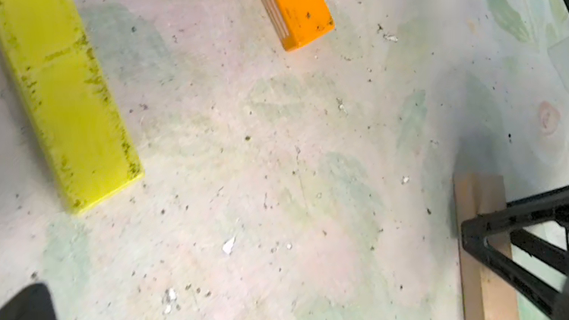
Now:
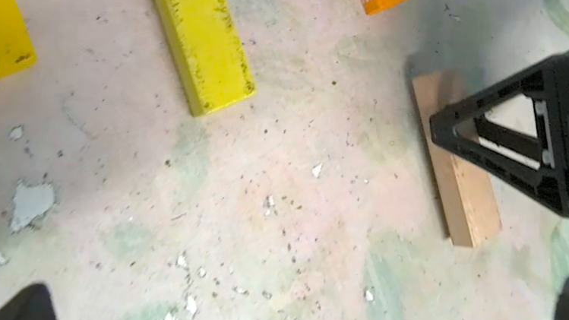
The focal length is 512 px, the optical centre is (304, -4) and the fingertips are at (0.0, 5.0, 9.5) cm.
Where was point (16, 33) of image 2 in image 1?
out of view
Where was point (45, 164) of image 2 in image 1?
out of view
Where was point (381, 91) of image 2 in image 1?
[305, 137]
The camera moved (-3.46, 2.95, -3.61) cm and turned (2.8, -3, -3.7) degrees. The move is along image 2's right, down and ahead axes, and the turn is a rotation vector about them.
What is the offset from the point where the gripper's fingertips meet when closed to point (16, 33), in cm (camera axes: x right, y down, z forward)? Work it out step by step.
Same point in image 1: out of view, so can't triangulate
Estimated depth ≈ 18.9 cm
Right of the camera = (x − centre x) × depth / focal length = (16 − 304) × 18.9 / 512 = -10.6 cm
Down from the camera = (y − centre y) × depth / focal length = (33 − (-4)) × 18.9 / 512 = 1.4 cm
Offset = (right, down, depth) − fingertips = (-10.6, 1.4, 18.9) − (0.0, 5.0, 9.5) = (-10.6, -3.6, 9.4) cm
Would closing now pinch that exact spot? no
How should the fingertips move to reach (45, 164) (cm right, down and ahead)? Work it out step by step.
Same point in image 1: out of view, so can't triangulate
Estimated depth ≈ 19.6 cm
Right of the camera ≈ -9.9 cm
Down from the camera ≈ 6.0 cm
Offset = (right, down, depth) − fingertips = (-9.9, 6.0, 19.6) − (0.0, 5.0, 9.5) = (-9.9, 1.0, 10.1) cm
Would closing now pinch that exact spot? no
